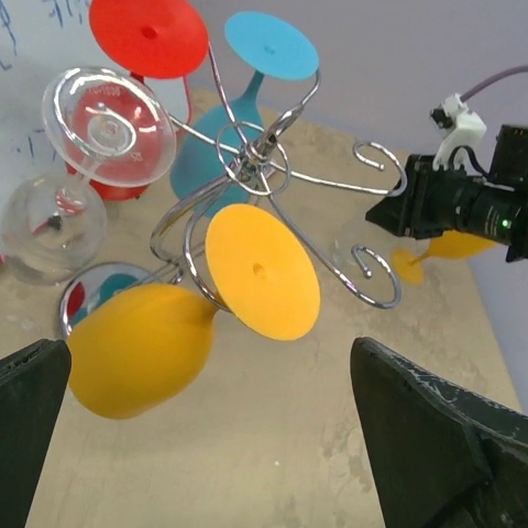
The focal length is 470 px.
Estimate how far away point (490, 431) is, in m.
0.07
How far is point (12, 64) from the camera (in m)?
0.45
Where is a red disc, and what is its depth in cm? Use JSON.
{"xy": [152, 37], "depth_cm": 29.4}
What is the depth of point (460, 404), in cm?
8.9
